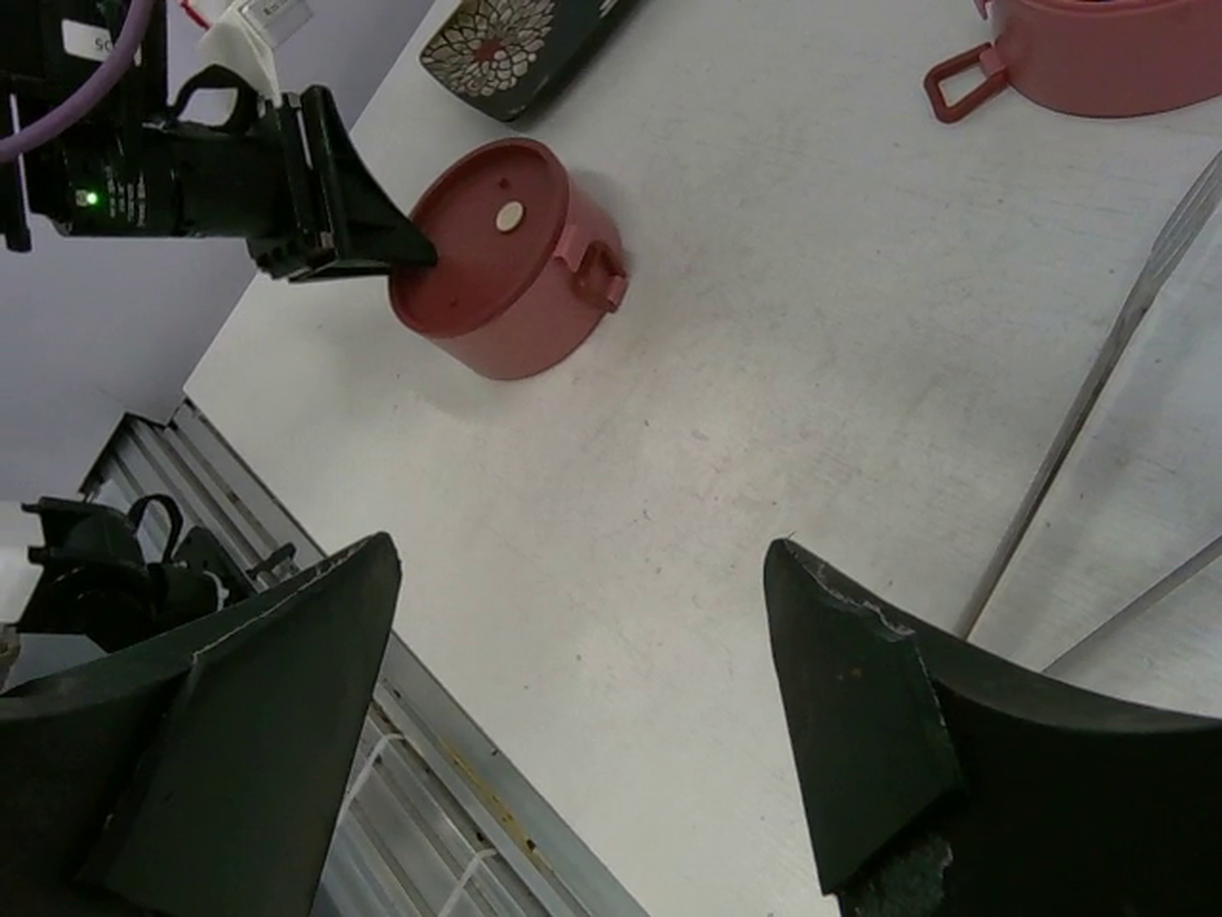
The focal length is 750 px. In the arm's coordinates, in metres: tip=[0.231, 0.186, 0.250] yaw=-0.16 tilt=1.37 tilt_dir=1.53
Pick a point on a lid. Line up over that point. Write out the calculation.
Lid: at (493, 214)
Spot straight below the gripper: (861, 704)
Offset right in the image ≈ -0.178 m
Offset up in the image ≈ 0.315 m
Image right, in the arm's axes = (cos(yaw), sin(yaw)) = (cos(-0.16), sin(-0.16)) = (0.987, -0.159)
Image up, in the arm's axes = (-sin(yaw), cos(yaw)) = (0.159, 0.987)
Move = offset right · image right + offset up · image up = -0.178 · (0.987, -0.159) + 0.315 · (0.159, 0.987) = (-0.126, 0.339) m
Target = tip + move = (0.231, 0.186) + (-0.126, 0.339) = (0.105, 0.525) m
Length of the move = √((-0.126)² + 0.339²) = 0.362 m
Already lined up (within 0.02 m)? 0.362 ≥ 0.02, so no
